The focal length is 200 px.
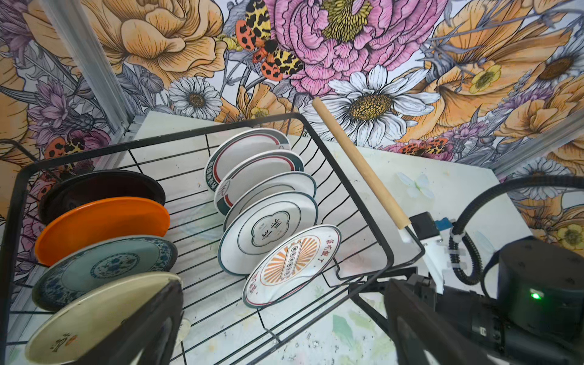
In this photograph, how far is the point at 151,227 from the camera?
0.319 metres

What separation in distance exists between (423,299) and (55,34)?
686 millimetres

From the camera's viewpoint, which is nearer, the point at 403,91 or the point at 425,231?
the point at 425,231

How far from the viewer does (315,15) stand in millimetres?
383

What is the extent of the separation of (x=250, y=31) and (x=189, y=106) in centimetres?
24.7

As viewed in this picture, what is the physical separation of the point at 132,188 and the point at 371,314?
1.254 feet

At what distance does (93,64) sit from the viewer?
1.407 ft

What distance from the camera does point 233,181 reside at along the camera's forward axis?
32.3cm

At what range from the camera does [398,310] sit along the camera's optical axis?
0.286ft

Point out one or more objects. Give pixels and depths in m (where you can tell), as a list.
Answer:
- black wire dish rack (342, 179)
- orange sunburst (290, 262): 0.312 m

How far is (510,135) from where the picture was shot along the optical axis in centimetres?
62.0

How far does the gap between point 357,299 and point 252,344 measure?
188 millimetres

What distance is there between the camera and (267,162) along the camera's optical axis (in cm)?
34.2

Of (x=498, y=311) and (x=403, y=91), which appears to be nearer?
(x=498, y=311)

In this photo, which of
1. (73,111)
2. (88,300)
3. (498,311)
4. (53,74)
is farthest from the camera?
(73,111)

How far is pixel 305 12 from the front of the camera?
380 millimetres

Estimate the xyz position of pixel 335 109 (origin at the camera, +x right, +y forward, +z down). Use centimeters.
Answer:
(13.4, 54.5, -16.4)

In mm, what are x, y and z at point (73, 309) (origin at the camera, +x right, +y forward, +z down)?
(-198, 193, 118)
